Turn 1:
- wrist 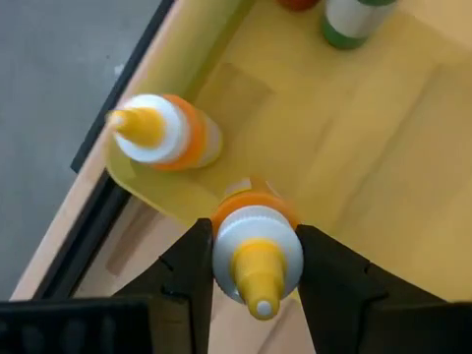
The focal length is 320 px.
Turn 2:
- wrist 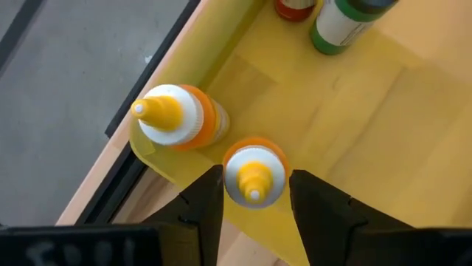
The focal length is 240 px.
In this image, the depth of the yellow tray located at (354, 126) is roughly 19.4 cm.
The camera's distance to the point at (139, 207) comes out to 20.7 cm.
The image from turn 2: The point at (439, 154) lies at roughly 18.9 cm from the camera.
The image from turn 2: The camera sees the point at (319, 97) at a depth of 19.6 cm.
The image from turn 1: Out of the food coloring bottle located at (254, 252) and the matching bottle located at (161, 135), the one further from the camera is the matching bottle.
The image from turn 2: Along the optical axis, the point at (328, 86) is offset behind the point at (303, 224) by 10.6 cm.
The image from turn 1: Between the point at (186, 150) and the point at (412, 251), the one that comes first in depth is the point at (186, 150).
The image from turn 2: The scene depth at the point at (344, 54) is 19.4 cm.
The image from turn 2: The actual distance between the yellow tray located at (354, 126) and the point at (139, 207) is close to 19.5 cm.
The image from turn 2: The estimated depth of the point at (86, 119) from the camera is 110.9 cm.
